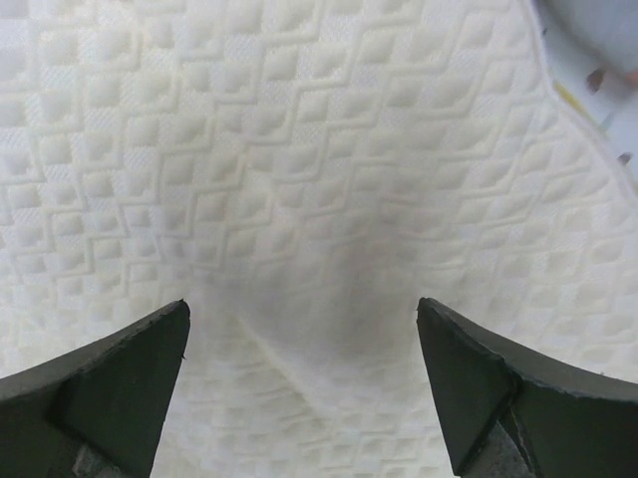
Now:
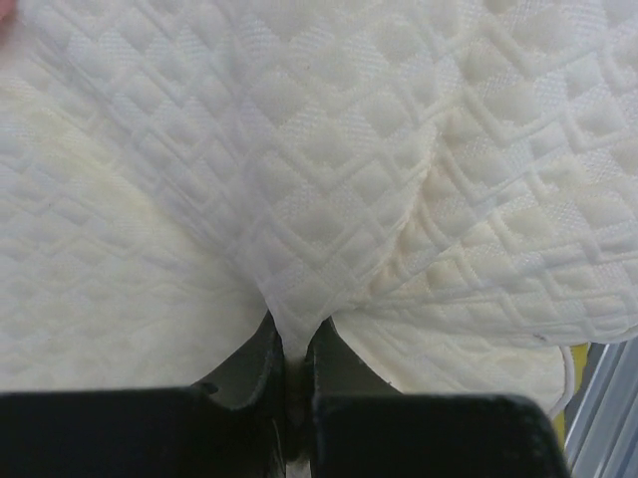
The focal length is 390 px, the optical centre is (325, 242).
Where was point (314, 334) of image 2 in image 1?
on the gripper
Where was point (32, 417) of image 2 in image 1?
on the gripper
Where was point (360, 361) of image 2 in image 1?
on the gripper
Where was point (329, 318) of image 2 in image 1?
moved
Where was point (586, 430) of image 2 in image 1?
out of view
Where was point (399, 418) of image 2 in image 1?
on the gripper
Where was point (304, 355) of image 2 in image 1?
on the gripper
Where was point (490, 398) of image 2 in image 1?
on the gripper
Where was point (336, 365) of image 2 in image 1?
on the gripper
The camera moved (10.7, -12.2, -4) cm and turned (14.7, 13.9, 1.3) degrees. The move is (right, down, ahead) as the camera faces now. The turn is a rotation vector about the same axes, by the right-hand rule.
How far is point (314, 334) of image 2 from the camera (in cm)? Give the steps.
Match in image 1: it moves with the camera, so can't triangulate
Estimated depth: about 10.7 cm
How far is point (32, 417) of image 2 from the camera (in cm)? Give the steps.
Match in image 1: it moves with the camera, so can't triangulate
Estimated depth: about 3.2 cm
